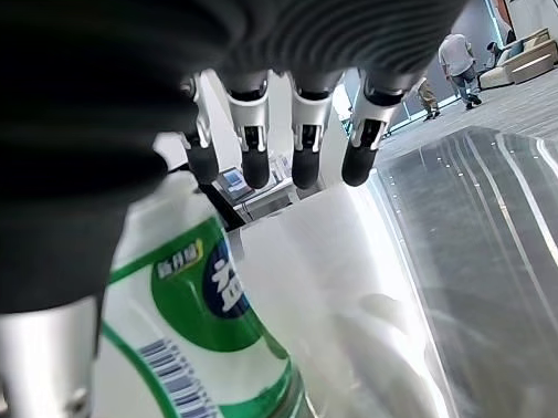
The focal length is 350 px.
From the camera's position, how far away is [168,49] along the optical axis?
0.174 ft

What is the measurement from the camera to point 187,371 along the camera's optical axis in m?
0.11

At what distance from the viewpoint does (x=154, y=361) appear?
0.367 ft

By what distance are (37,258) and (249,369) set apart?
9.6 cm

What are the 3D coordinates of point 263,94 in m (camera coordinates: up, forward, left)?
(0.046, 0.148, 0.006)

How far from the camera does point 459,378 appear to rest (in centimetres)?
17.5

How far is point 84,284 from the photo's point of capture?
5.7 centimetres

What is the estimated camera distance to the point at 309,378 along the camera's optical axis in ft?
0.64

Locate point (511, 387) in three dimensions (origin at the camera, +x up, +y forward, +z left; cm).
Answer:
(-8.8, 16.5, -11.5)

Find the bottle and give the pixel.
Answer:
(201, 330)

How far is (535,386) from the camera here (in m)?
0.16

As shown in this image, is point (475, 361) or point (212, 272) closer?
point (212, 272)

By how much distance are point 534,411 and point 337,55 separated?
179mm

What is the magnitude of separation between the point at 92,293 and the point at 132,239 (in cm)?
4.5

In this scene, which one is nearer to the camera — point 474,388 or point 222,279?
point 222,279

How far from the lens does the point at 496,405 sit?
16.0cm

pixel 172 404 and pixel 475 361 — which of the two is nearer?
pixel 172 404

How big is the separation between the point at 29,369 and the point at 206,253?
0.200ft
